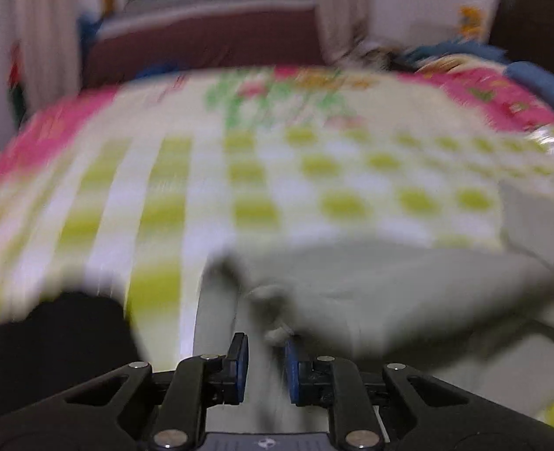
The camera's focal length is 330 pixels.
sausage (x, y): sausage not found
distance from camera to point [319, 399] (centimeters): 8.9
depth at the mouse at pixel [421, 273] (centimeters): not found
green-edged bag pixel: no green-edged bag in view
